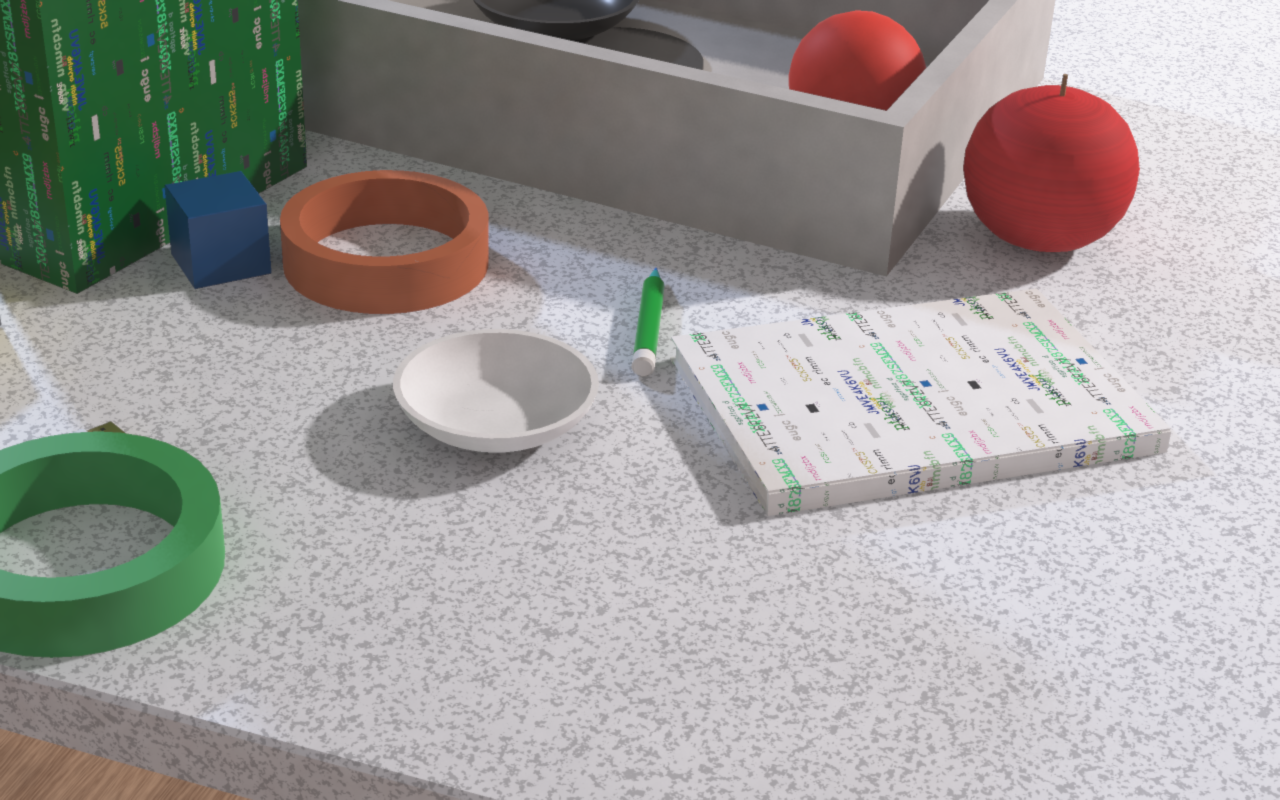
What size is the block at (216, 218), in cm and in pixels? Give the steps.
True span ≈ 4.8 cm
Edge pixels: (209, 177), (228, 282)
Span in the image = √((228 − 209)² + (282 − 177)²) = 107 px
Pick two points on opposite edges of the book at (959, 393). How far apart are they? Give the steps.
True span ≈ 17.3 cm
Edge pixels: (712, 427), (1117, 373)
Span in the image = √((1117 − 712)² + (427 − 373)²) = 409 px
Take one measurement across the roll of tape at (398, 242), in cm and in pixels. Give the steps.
True span ≈ 9.0 cm
Edge pixels: (281, 242), (487, 242)
Span in the image = 487 − 281 = 206 px
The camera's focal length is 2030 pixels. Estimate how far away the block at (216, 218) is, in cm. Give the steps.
Distance = focal length × true span ÷ span in the image = 2030 × 4.8 ÷ 107 = 91.1 cm
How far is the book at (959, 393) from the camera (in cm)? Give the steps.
Distance = focal length × true span ÷ span in the image = 2030 × 17.3 ÷ 409 = 85.9 cm
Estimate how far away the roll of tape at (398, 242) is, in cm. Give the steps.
Distance = focal length × true span ÷ span in the image = 2030 × 9.0 ÷ 206 = 88.7 cm
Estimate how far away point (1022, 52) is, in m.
1.068
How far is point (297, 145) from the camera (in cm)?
99.3
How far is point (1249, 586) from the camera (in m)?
0.744
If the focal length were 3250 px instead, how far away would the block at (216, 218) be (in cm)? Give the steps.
Distance = focal length × true span ÷ span in the image = 3250 × 4.8 ÷ 107 = 145.8 cm
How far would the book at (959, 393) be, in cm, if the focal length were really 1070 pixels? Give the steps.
Distance = focal length × true span ÷ span in the image = 1070 × 17.3 ÷ 409 = 45.3 cm
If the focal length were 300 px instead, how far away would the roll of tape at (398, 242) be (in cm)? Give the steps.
Distance = focal length × true span ÷ span in the image = 300 × 9.0 ÷ 206 = 13.1 cm
